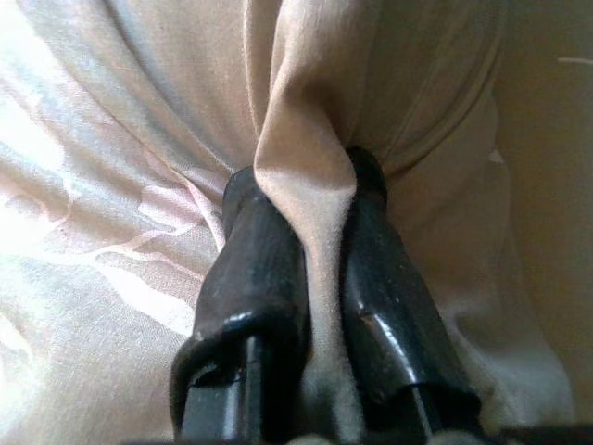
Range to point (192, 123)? It's 9.1 cm away.
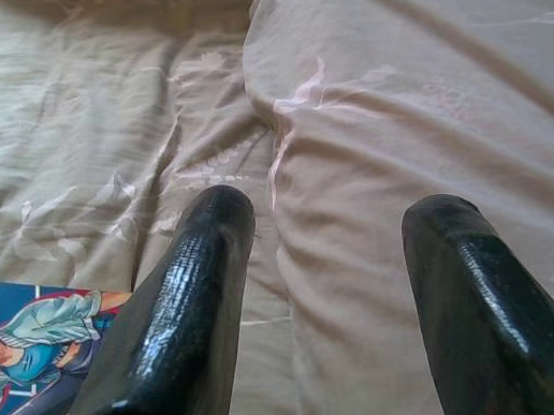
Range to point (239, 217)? It's 9.1 cm away.
